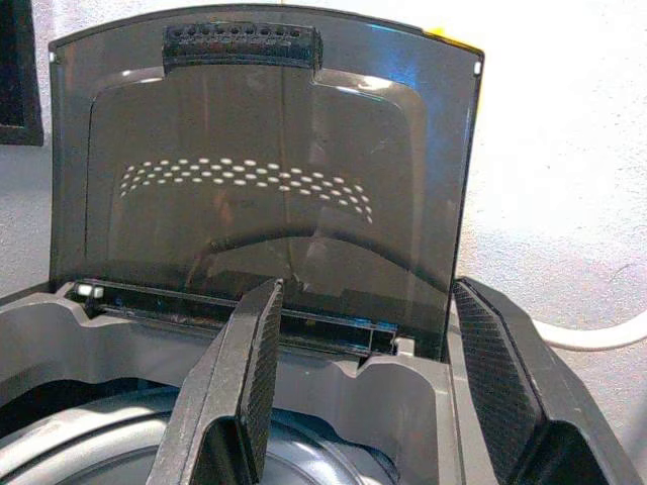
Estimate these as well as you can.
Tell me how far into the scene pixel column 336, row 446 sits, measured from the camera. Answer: Pixel column 336, row 446 has a depth from the camera of 16.4 inches.
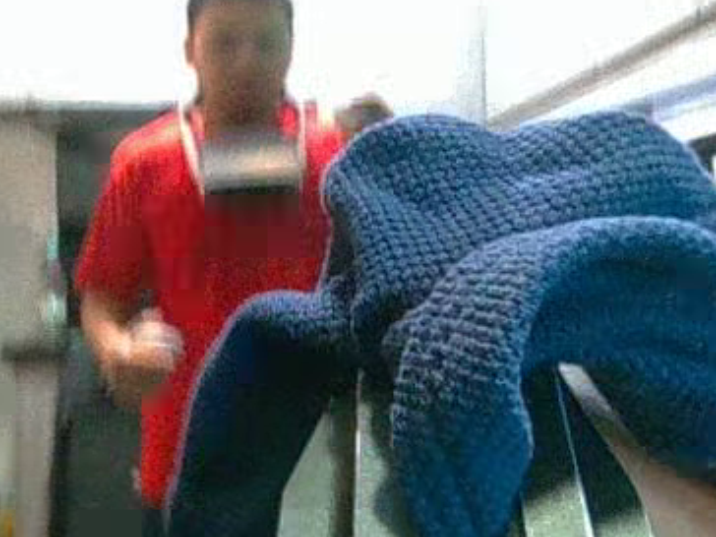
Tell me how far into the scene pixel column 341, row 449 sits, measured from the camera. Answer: Pixel column 341, row 449 has a depth from the camera of 3.0 inches.
